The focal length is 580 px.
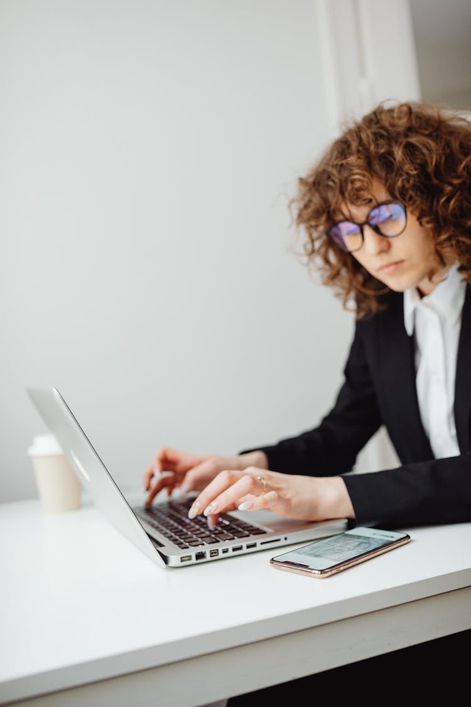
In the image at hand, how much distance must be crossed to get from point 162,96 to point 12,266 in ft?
2.09

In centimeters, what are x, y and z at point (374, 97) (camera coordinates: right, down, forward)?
(46, -85, 193)

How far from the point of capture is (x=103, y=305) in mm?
1547

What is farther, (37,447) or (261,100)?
(261,100)

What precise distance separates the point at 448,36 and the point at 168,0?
956 millimetres

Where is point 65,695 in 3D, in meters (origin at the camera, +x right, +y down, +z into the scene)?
(-0.15, 0.29, 0.50)

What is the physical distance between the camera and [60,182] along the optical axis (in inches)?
59.7

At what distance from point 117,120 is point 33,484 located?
0.99 meters

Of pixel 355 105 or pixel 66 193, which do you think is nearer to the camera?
pixel 66 193

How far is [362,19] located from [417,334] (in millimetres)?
1247

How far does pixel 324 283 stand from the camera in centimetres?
150

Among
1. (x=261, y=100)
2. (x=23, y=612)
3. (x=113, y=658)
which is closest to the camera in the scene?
(x=113, y=658)

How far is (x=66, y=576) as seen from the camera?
77 centimetres

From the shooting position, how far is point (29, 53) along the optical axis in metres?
1.50

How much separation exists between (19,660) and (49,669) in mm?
46

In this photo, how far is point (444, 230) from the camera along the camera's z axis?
1.19 metres

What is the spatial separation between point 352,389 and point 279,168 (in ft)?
2.40

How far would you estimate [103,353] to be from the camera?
1544 millimetres

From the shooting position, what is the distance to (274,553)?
0.78 meters

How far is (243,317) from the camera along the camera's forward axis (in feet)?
5.61

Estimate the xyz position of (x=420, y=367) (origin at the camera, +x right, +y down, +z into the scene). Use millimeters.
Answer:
(413, 32, 1291)

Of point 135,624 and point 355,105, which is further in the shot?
point 355,105

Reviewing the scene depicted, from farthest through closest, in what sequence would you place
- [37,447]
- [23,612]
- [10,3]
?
1. [10,3]
2. [37,447]
3. [23,612]
